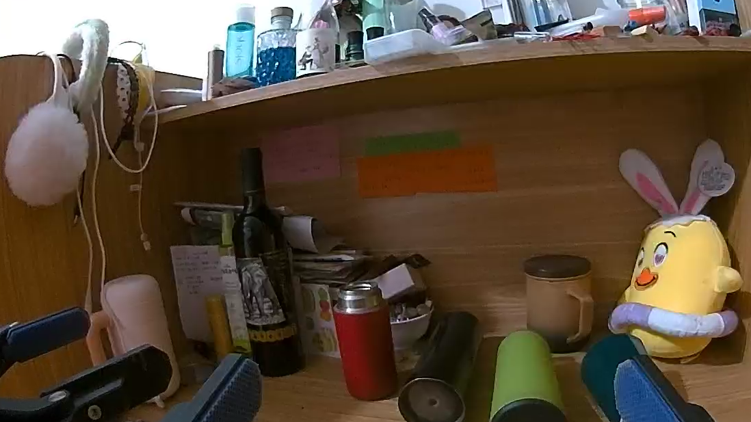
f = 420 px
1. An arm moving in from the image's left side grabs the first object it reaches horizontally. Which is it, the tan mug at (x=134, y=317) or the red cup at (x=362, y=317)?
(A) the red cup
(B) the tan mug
(B) the tan mug
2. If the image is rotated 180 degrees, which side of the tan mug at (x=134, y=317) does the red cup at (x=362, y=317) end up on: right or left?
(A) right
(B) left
(B) left
